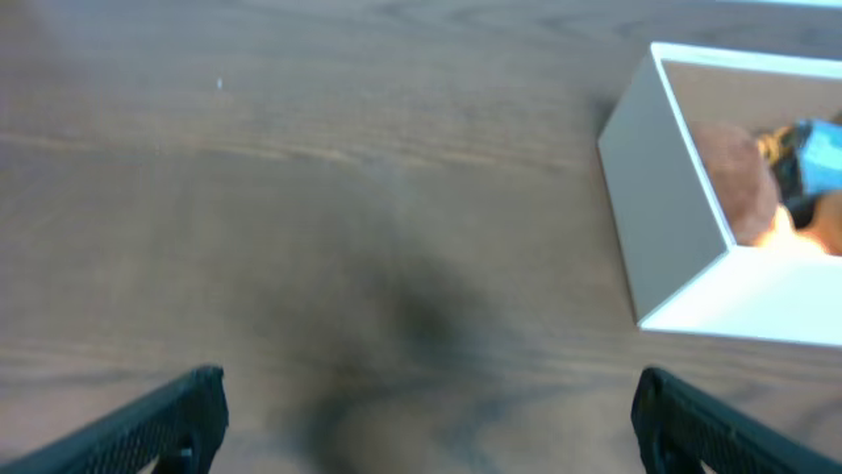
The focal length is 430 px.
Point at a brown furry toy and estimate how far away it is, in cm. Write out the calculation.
Position in the image: (741, 177)
Edges: (719, 124), (765, 233)
Span in pixels = √((765 - 719)² + (233 - 124)²) = 118 px
Real span ≈ 7.9 cm
Depth = focal length × real span / span in pixels = 430 × 7.9 / 118 = 28.8 cm
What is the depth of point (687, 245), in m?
0.251
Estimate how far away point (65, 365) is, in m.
0.259
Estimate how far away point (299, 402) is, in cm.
25.8
